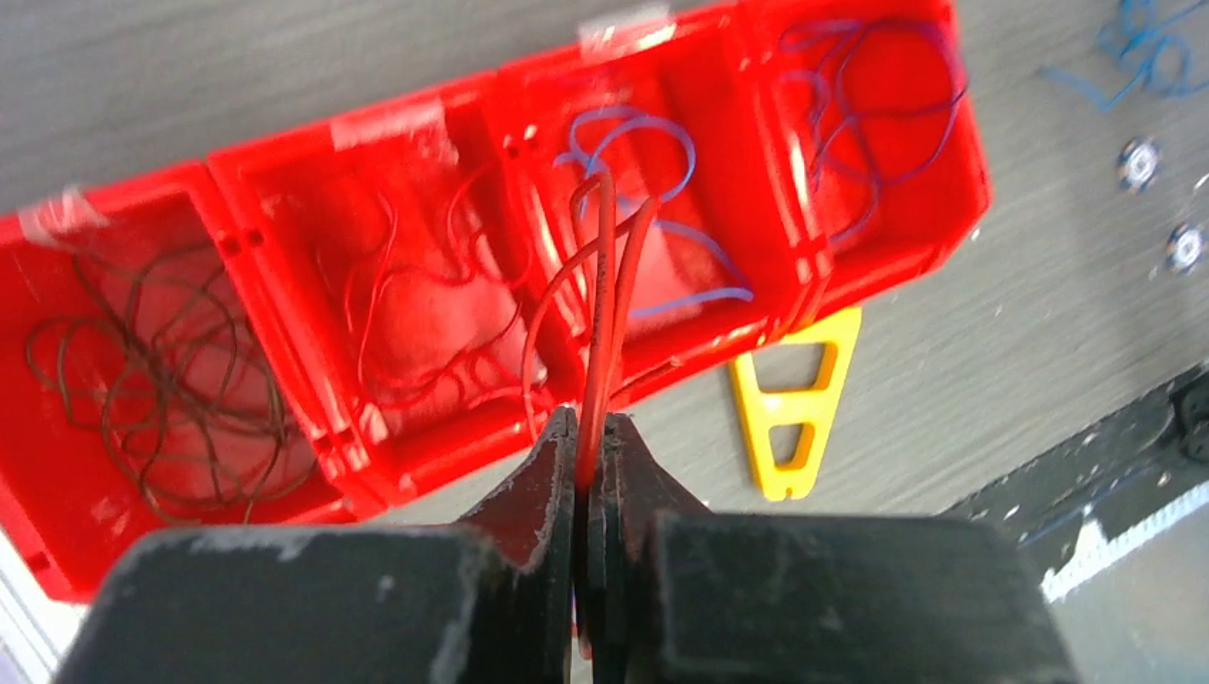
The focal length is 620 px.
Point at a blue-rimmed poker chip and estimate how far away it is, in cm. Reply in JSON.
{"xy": [1139, 160], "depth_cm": 47.1}
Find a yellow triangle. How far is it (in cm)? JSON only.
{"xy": [803, 406], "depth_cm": 40.0}
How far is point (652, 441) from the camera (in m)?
0.390
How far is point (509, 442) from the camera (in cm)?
32.0
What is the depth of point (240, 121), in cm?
30.5
